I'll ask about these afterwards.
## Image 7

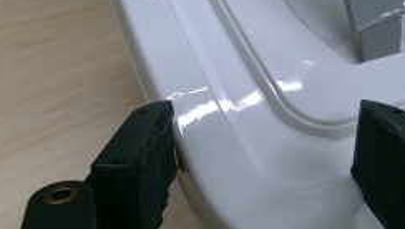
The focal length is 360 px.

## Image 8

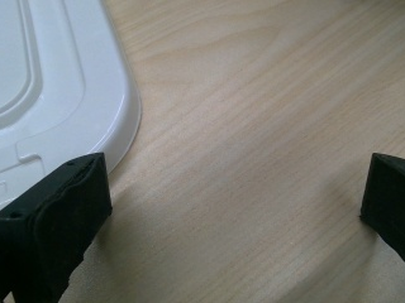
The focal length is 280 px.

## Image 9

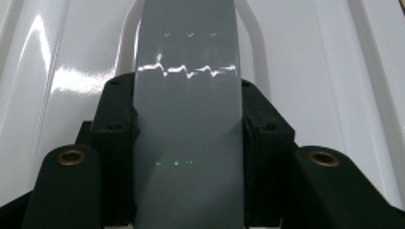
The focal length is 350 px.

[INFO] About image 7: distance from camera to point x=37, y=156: 9.4 in
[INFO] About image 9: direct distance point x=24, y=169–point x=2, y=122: 0.6 in
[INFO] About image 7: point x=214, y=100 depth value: 4.9 in
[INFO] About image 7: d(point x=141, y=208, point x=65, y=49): 9.5 in
